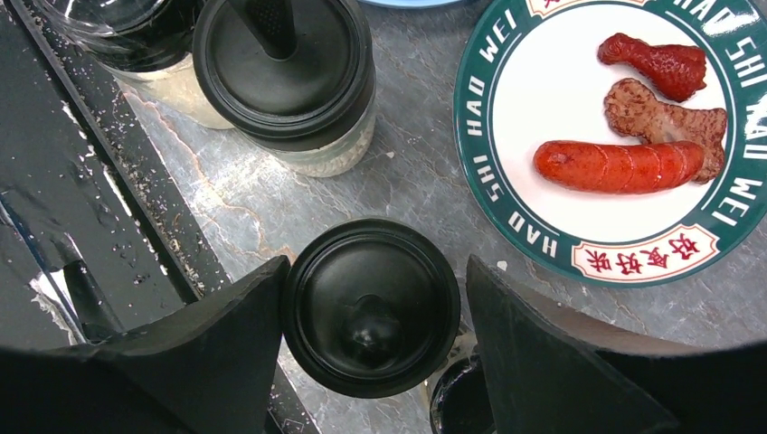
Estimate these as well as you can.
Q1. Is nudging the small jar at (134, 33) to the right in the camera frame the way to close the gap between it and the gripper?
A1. yes

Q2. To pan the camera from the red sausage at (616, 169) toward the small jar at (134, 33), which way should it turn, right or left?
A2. left

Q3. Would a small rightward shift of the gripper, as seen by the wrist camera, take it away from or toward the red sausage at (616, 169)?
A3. toward

